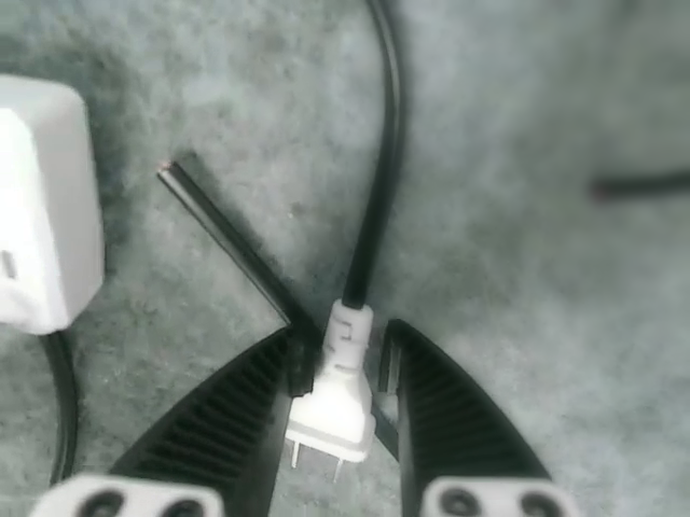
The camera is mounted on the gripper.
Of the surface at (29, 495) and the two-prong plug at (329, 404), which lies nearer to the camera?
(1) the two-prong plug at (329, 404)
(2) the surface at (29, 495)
1

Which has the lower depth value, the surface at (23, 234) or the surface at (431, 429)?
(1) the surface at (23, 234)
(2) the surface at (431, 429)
2

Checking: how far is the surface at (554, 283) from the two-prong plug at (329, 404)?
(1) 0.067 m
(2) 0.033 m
1

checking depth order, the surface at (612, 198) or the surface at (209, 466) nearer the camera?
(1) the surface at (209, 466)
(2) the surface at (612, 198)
1

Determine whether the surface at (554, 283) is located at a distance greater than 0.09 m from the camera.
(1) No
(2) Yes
2

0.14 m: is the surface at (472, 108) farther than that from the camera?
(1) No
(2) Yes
1

